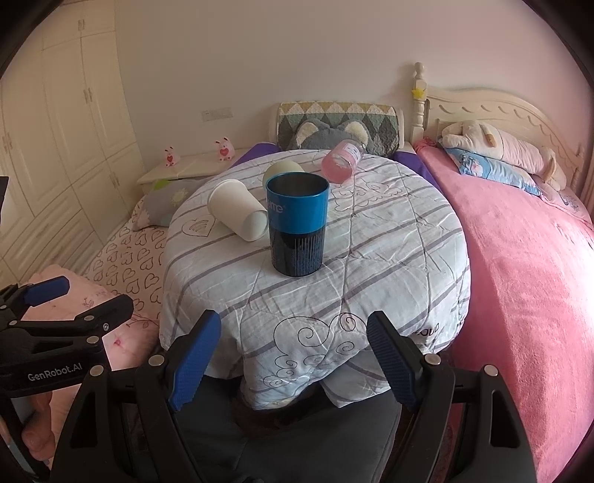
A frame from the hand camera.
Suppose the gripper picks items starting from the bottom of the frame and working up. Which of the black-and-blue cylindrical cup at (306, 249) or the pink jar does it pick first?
The black-and-blue cylindrical cup
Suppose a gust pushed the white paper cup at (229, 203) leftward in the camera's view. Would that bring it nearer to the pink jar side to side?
No
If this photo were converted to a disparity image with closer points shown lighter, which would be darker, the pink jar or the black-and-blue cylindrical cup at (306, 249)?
The pink jar
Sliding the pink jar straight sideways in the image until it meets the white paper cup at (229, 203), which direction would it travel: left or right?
Left
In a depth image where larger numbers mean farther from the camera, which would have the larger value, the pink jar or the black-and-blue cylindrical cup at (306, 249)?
The pink jar
